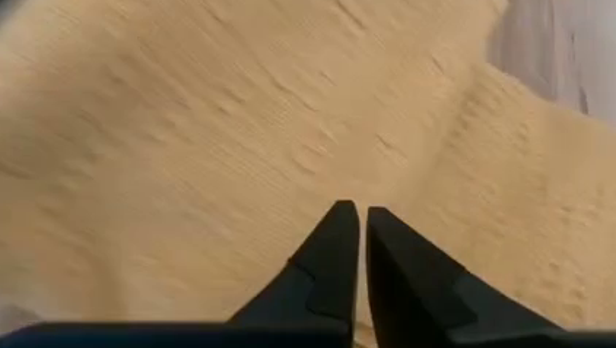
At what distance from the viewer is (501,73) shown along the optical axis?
0.692ft

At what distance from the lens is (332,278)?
7.0 cm

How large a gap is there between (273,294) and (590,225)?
0.591 ft

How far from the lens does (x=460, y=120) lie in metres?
0.191

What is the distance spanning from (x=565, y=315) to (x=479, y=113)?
3.33 inches

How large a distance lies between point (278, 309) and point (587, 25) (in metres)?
0.260

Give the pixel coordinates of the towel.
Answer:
(288, 67)

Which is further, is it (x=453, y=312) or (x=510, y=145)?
(x=510, y=145)

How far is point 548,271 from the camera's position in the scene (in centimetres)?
18.5

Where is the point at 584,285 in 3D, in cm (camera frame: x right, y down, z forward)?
(11.0, 4.4, 18.7)

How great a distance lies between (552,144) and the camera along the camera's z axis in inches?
8.05

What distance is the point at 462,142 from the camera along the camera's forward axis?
0.621 feet

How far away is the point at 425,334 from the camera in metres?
0.066

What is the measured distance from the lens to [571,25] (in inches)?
9.56

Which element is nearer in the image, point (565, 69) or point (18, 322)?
point (18, 322)

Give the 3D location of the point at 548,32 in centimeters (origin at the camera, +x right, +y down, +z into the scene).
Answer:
(12.5, -7.3, 23.7)

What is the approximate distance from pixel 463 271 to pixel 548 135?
0.158 meters

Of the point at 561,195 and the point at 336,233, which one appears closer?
the point at 336,233
